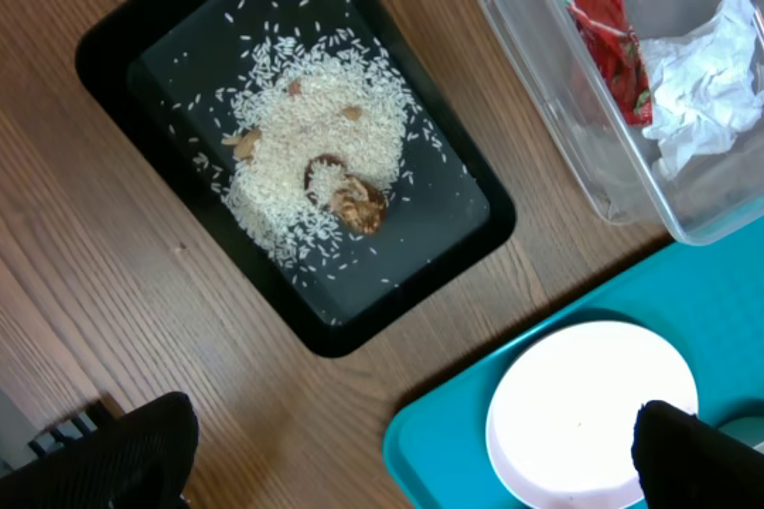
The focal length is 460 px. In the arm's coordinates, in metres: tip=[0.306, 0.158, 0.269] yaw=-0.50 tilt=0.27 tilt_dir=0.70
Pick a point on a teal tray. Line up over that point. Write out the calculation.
Teal tray: pixel (742, 299)
Spot straight below the gripper: (382, 229)
Error right in the picture ~ 0.315 m
Error up in the picture ~ -0.063 m
Picture right, in the arm's axes = (cos(yaw), sin(yaw)) = (cos(-0.50), sin(-0.50)) = (0.878, -0.479)
Picture up, in the arm's axes = (-sin(yaw), cos(yaw)) = (0.479, 0.878)
Move = error right * picture right + error up * picture up = 0.315 * (0.878, -0.479) + (-0.063) * (0.479, 0.878) = (0.246, -0.206) m
New position = tip + move = (0.306, 0.158) + (0.246, -0.206) = (0.552, -0.048) m
Length of the move = sqrt(0.246**2 + (-0.206)**2) = 0.321 m
Lined up before the move (within 0.02 m)? 0.321 >= 0.02, so no
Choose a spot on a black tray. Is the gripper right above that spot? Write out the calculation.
Black tray: pixel (159, 54)
Spot straight below the gripper: (382, 229)
Error right in the picture ~ -0.157 m
Error up in the picture ~ 0.126 m
Picture right, in the arm's axes = (cos(yaw), sin(yaw)) = (cos(-0.50), sin(-0.50)) = (0.878, -0.479)
Picture up, in the arm's axes = (-sin(yaw), cos(yaw)) = (0.479, 0.878)
Move = error right * picture right + error up * picture up = -0.157 * (0.878, -0.479) + 0.126 * (0.479, 0.878) = (-0.077, 0.186) m
New position = tip + move = (0.306, 0.158) + (-0.077, 0.186) = (0.229, 0.344) m
Length of the move = sqrt((-0.077)**2 + 0.186**2) = 0.201 m
Lined up (within 0.02 m)? 0.201 >= 0.02, so no
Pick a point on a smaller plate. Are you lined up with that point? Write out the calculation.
Smaller plate: pixel (577, 386)
Spot straight below the gripper: (382, 229)
Error right in the picture ~ 0.170 m
Error up in the picture ~ -0.140 m
Picture right, in the arm's axes = (cos(yaw), sin(yaw)) = (cos(-0.50), sin(-0.50)) = (0.878, -0.479)
Picture up, in the arm's axes = (-sin(yaw), cos(yaw)) = (0.479, 0.878)
Move = error right * picture right + error up * picture up = 0.170 * (0.878, -0.479) + (-0.140) * (0.479, 0.878) = (0.082, -0.204) m
New position = tip + move = (0.306, 0.158) + (0.082, -0.204) = (0.388, -0.046) m
Length of the move = sqrt(0.082**2 + (-0.204)**2) = 0.220 m
Lined up (within 0.02 m)? 0.220 >= 0.02, so no
